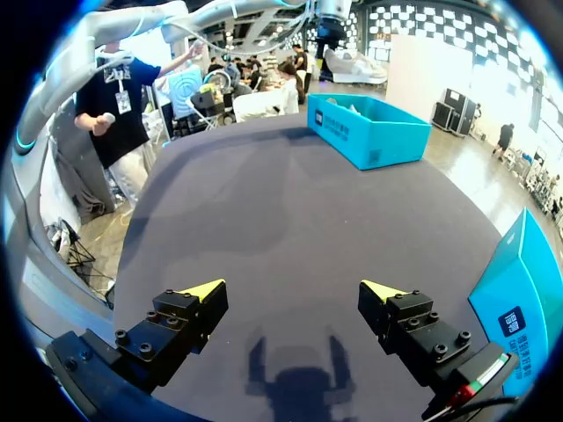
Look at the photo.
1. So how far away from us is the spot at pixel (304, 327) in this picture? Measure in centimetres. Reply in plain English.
The spot at pixel (304, 327) sits 21.6 centimetres from the camera.
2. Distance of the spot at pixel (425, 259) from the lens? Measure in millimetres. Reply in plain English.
The spot at pixel (425, 259) appears at a camera distance of 274 millimetres.
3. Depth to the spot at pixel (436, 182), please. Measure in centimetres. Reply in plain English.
The spot at pixel (436, 182) sits 44.2 centimetres from the camera.
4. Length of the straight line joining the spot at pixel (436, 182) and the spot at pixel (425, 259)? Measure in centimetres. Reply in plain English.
As the crow flies, the spot at pixel (436, 182) to the spot at pixel (425, 259) is 31.9 centimetres.
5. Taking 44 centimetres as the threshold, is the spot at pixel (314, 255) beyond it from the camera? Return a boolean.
False
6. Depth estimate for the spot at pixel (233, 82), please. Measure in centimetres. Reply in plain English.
In camera coordinates, the spot at pixel (233, 82) has a depth of 251.3 centimetres.
